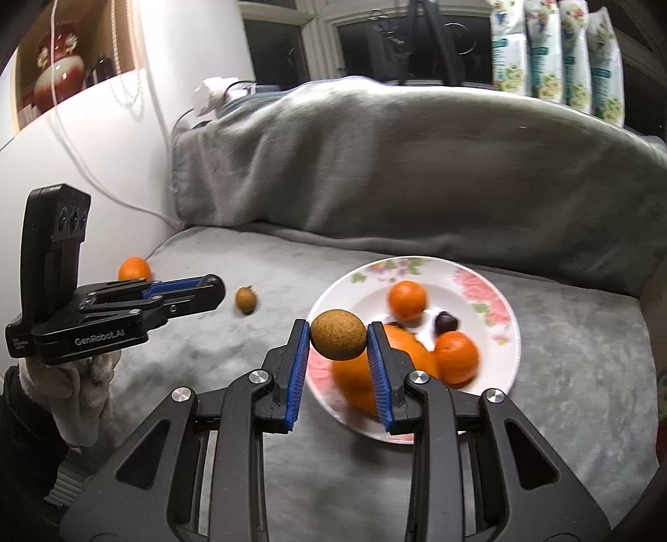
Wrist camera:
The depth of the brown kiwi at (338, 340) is 0.109 metres.
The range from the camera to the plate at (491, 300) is 0.196 metres.
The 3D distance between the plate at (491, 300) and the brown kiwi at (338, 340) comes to 0.163 metres.
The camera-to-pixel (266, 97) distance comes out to 0.290 metres.
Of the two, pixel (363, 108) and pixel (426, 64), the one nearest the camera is pixel (363, 108).
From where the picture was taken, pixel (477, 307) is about 0.204 metres away.
